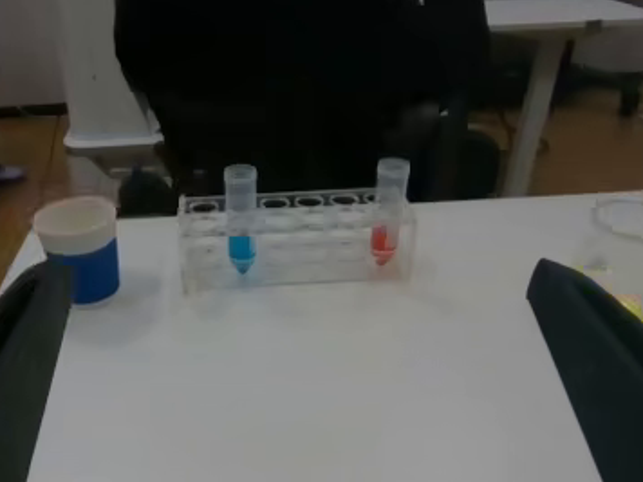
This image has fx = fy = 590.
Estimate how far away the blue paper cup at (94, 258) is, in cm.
58.4
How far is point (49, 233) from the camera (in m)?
0.524
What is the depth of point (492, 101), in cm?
316.0
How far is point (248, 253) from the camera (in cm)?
58.6
